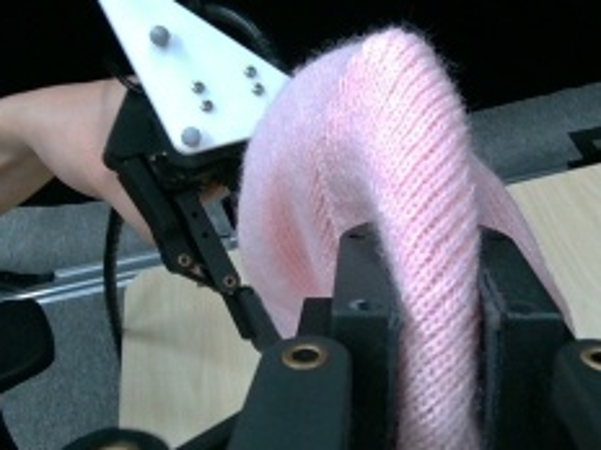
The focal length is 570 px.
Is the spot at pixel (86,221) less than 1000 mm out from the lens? no
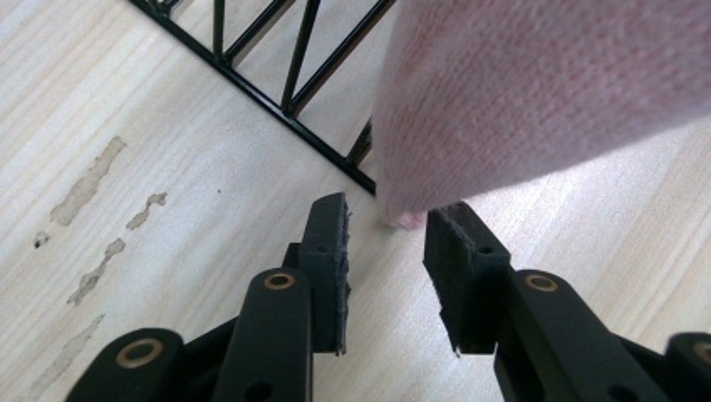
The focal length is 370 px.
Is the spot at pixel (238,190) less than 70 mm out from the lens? no
